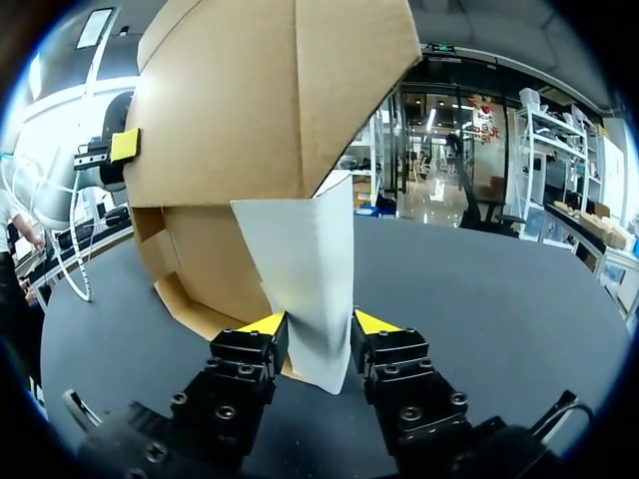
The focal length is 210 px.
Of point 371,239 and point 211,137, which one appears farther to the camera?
point 371,239

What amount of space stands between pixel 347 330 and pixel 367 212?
224.4 cm

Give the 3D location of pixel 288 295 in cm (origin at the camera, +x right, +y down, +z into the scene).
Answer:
(-1.6, 2.6, 9.6)

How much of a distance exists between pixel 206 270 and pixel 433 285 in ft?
0.819

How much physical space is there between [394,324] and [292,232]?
150mm

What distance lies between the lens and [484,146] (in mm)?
2046

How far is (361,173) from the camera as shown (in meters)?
2.378

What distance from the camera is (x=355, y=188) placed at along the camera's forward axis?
2.642 meters

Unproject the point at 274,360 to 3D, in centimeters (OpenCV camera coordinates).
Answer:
(-2.1, 5.2, 7.8)

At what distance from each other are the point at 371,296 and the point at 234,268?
14.5 centimetres

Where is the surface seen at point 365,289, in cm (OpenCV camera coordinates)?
(5.0, 5.7, 23.2)

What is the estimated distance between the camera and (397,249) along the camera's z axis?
1.059 ft

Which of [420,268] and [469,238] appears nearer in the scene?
[420,268]

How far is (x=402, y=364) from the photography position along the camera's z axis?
0.064 m

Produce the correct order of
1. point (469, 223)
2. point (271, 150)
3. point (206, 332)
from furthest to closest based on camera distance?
point (469, 223) → point (206, 332) → point (271, 150)

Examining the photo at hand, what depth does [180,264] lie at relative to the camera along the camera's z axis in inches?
7.49

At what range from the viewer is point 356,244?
349 millimetres

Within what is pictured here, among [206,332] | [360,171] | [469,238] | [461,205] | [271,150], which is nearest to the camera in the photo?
[271,150]

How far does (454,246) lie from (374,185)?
7.242ft

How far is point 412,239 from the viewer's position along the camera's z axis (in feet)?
1.184

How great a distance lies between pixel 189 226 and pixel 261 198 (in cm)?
12.8

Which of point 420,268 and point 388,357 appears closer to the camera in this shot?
point 388,357

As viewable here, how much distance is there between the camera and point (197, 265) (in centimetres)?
17.8
